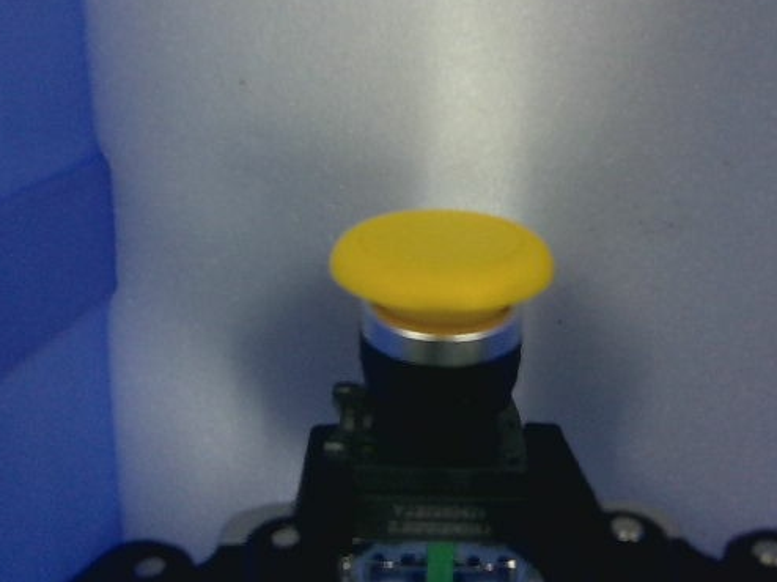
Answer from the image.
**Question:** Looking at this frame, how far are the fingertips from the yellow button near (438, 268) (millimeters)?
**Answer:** about 54 mm

